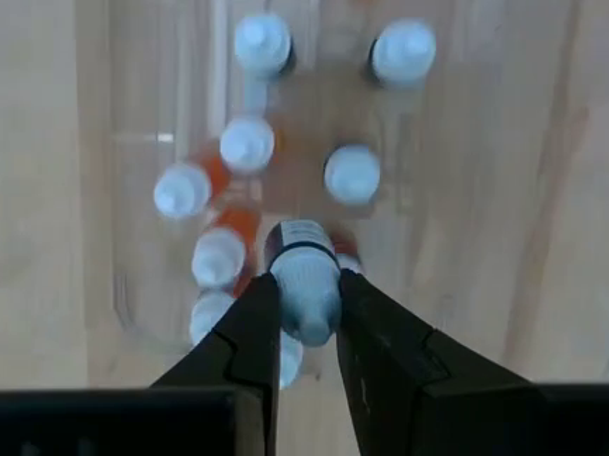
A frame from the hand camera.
Query: Is the width of the small bottle at (350,165) above 2 in? Yes or no?
Result: no
Query: How far off is the small bottle at (350,165) from whoever took this picture, in inches? Round it. Number only.
Result: 6
